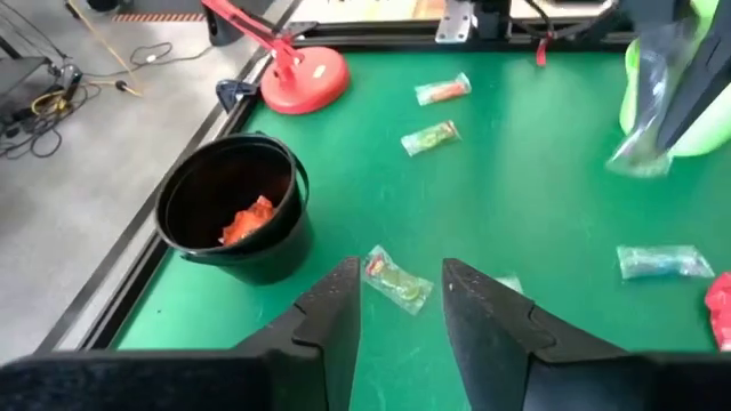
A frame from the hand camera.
Estimate the distance from the camera to the black cup seen at column 234, row 212. (Unit: cm) No need to be exact. Write numbers in words.
forty-six centimetres
Distance to the point at column 113, row 139 exceeds distance to the greenish sweet seen at column 398, row 281 by how much in cm? No need to be exact. Write numbers in words.
one hundred seventy-one centimetres
depth of the point at column 586, row 244
(Unit: cm) No need to be exact. Write numbers in words.
thirty-eight centimetres
